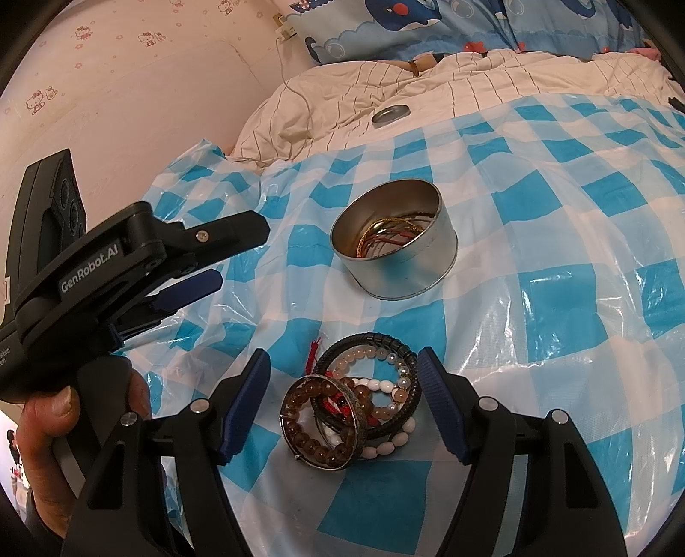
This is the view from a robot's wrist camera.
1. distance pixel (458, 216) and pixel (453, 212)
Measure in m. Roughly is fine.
0.01 meters.
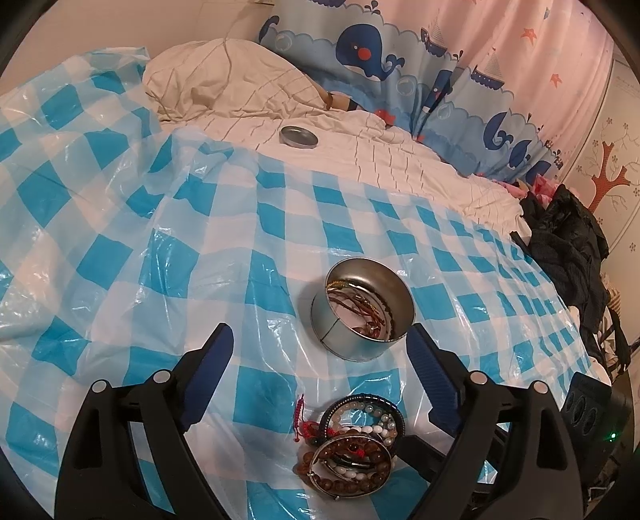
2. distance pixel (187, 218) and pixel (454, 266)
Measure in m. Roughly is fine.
0.43 meters.
